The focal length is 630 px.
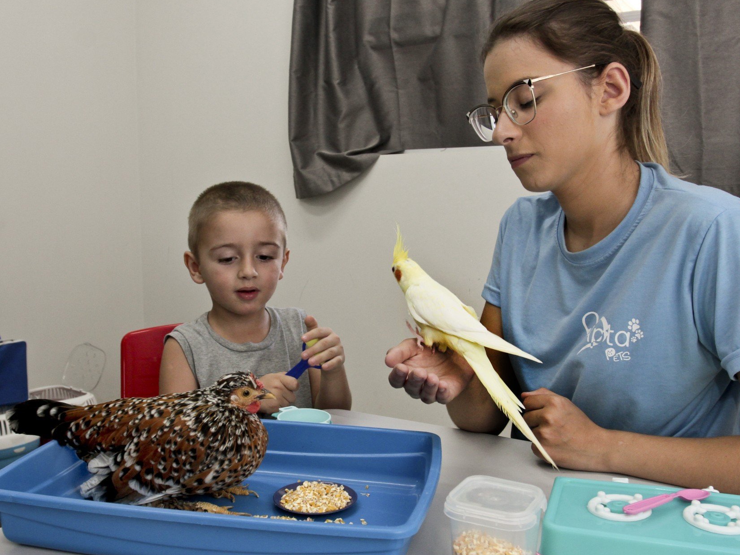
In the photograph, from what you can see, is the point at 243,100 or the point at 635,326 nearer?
the point at 635,326

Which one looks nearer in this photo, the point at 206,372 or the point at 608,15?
the point at 608,15

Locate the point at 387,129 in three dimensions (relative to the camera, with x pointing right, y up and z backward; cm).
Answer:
(7, 60, -259)

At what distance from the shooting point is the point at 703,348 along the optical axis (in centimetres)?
106

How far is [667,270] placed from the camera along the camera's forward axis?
1065mm

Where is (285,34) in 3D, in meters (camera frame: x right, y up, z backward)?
(-0.39, 1.12, -2.92)

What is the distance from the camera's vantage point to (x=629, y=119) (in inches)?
49.3

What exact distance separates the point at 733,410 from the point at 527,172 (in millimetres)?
567

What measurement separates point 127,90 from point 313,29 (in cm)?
133

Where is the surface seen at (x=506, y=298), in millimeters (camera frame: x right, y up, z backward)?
(290, -45, -1345)

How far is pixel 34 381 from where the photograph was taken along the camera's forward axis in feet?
10.2

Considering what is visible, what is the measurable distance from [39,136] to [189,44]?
0.87 m

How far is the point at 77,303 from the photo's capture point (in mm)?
3302

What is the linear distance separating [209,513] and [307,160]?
2.22m

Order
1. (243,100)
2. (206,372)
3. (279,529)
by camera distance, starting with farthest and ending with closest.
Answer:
(243,100), (206,372), (279,529)

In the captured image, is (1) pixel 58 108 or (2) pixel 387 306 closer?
(2) pixel 387 306

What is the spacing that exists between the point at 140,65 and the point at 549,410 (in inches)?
128

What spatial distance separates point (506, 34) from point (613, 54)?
199mm

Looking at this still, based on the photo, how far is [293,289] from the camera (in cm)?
300

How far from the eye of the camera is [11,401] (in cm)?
274

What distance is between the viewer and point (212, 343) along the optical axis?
1.60m

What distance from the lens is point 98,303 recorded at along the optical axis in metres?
3.40

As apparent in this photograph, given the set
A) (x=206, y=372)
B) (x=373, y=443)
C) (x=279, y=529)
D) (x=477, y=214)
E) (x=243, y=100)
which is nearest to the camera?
(x=279, y=529)
